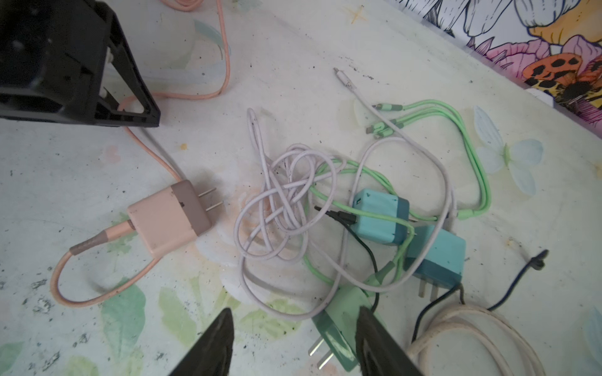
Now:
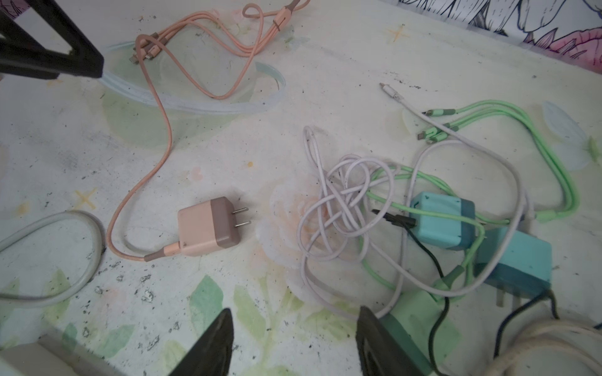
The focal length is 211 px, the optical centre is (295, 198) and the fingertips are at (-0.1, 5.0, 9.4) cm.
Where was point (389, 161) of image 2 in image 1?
[336, 154]
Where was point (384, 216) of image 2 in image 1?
[326, 214]
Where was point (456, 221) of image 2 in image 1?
[391, 221]
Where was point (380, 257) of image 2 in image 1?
[320, 255]
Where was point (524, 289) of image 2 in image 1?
[441, 282]
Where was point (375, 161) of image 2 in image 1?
[320, 155]
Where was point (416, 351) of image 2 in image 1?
[345, 346]
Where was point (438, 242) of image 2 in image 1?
[375, 239]
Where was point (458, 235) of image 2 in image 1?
[392, 233]
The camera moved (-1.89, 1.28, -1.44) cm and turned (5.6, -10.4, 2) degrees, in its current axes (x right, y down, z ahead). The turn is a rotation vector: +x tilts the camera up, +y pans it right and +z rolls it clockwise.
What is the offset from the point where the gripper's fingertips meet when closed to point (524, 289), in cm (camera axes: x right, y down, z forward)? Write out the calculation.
Match in image 1: (441, 282)
Lens distortion: small
Without the rotation = (441, 282) rotated by (-5.6, 10.4, -2) degrees = (521, 317)
Shift in y = 317 - 289 = 28 px
Pixels from centre = 317 - 198 = 119 px
Depth = (focal length × move down - pixels from centre × move ahead) / shift = (211 × 1.28 - 119 × (-1.44)) / 28 = (270.08 - (-171.36)) / 28 = 441.44 / 28 = 15.8 cm
Right of the camera ≈ 17.3 cm
Down from the camera ≈ 6.4 cm
From the fingertips = (right, down, depth) - fingertips = (17.3, 6.4, 15.8) - (-0.1, 5.0, 9.4) = (17.4, 1.4, 6.4) cm
Is that point where the fingertips would close? no
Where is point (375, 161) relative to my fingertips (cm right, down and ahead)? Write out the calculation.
Match in image 1: (320, 155)
Lens distortion: small
Without the rotation = (320, 155) rotated by (-5.6, 10.4, -2) degrees = (358, 173)
Shift in x = 358 - 375 = -17 px
Pixels from centre = 358 - 295 = 63 px
Depth = (focal length × move right - pixels from centre × move ahead) / shift = (211 × (-1.89) - 63 × (-1.44)) / (-17) = (-398.79 - (-90.72)) / (-17) = -308.07 / (-17) = 18.1 cm
Right of the camera ≈ 7.0 cm
Down from the camera ≈ -2.9 cm
From the fingertips = (right, down, depth) - fingertips = (7.0, -2.9, 18.1) - (-0.1, 5.0, 9.4) = (7.1, -7.9, 8.7) cm
Is that point where the fingertips would close? no
